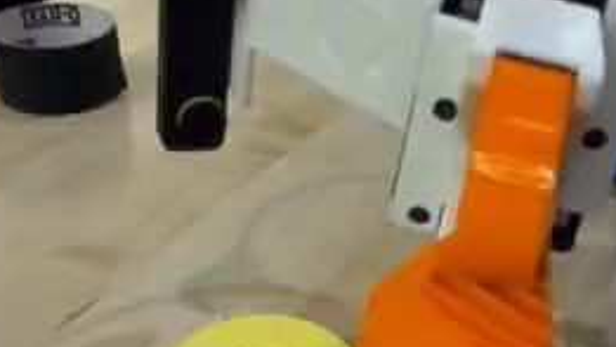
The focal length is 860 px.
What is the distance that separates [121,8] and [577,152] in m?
0.605

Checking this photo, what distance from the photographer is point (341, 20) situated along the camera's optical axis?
29.7 centimetres

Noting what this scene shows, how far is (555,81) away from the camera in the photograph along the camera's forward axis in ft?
0.614

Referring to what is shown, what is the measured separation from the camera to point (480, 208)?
174mm

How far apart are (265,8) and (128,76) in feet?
1.191

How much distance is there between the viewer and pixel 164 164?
55.8cm

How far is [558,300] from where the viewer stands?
0.442 m

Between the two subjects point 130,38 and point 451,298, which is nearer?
point 451,298

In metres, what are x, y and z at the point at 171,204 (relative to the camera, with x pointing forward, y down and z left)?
(0.519, 0.019, 0.079)

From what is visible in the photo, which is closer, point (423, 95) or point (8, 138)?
point (423, 95)

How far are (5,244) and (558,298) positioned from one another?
297 mm

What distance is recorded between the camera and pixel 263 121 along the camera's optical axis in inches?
24.09

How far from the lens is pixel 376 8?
0.935 ft

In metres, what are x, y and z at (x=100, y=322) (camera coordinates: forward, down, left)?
(0.426, 0.072, 0.099)

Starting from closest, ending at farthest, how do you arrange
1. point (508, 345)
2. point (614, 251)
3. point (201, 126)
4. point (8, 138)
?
point (508, 345) → point (201, 126) → point (614, 251) → point (8, 138)

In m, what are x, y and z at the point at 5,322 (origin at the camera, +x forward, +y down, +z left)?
(0.425, 0.072, 0.143)

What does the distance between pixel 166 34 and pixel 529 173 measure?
0.200 metres

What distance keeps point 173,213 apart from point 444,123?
277mm

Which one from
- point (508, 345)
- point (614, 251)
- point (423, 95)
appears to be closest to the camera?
point (508, 345)

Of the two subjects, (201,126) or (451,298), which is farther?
(201,126)

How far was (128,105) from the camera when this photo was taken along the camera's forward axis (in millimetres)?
628

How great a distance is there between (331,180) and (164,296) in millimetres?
145

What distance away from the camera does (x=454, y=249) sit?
0.580 feet
